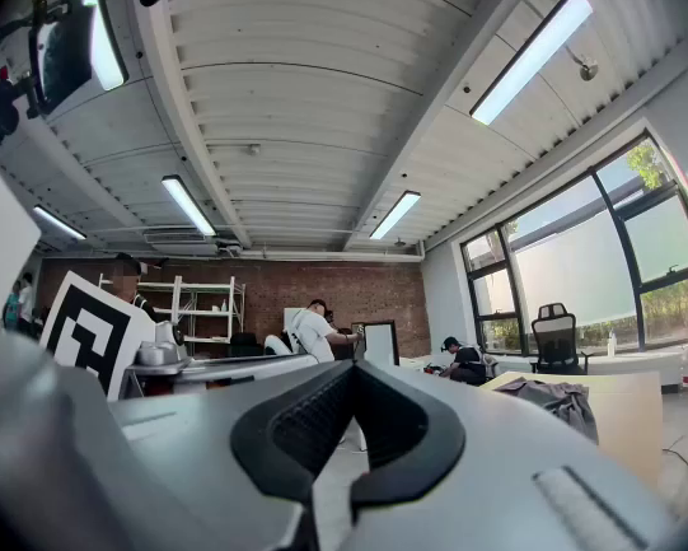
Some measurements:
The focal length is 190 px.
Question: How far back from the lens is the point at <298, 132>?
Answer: About 1.43 meters

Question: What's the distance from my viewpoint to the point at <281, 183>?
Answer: About 2.09 meters

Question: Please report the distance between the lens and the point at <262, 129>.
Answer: About 1.34 meters

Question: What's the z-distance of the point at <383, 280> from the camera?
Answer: About 4.02 meters

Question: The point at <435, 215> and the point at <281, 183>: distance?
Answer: About 2.46 meters

